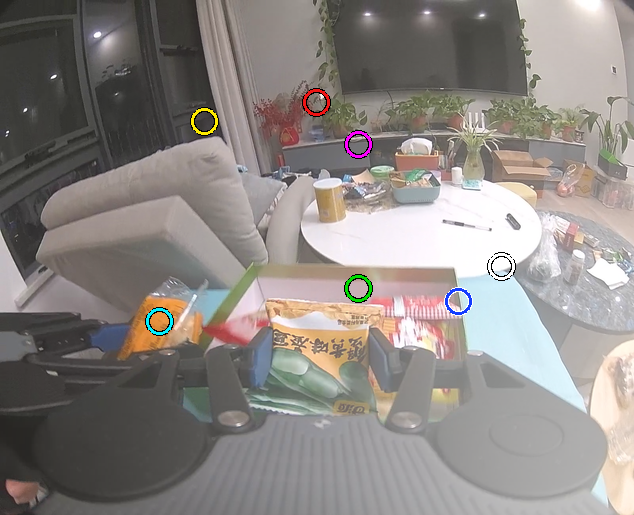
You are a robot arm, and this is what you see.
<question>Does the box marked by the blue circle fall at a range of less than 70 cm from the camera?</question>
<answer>yes</answer>
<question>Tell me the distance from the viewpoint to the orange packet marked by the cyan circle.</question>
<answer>16.2 cm</answer>
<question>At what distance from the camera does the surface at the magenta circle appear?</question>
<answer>209.8 cm</answer>
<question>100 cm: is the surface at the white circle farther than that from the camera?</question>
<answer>no</answer>
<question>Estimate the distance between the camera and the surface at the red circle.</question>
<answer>208.1 cm</answer>
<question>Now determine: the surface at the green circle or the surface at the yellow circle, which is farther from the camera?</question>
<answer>the surface at the yellow circle</answer>
